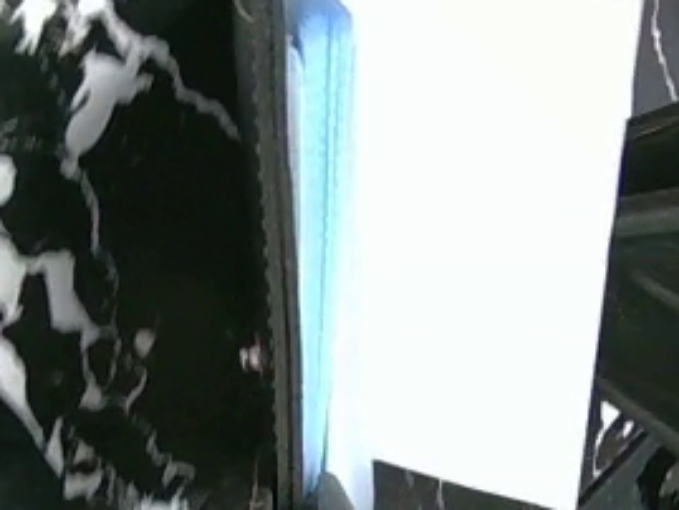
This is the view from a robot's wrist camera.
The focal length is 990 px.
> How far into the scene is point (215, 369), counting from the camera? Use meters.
0.195 m
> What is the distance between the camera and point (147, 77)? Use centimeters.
17.1 cm
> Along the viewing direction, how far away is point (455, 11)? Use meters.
0.150 m
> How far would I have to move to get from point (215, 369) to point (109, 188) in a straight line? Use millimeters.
45 mm
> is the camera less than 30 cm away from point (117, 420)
Yes
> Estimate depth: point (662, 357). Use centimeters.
17.6 cm
